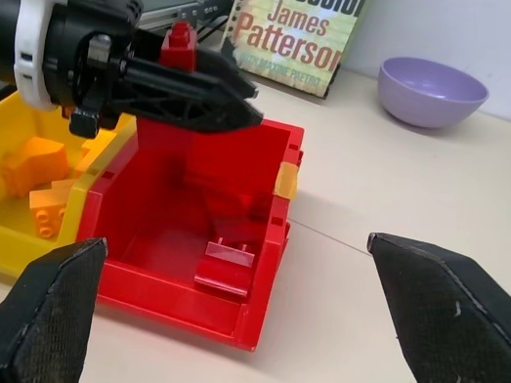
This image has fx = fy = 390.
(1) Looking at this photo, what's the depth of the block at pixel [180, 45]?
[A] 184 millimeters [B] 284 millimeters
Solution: [A] 184 millimeters
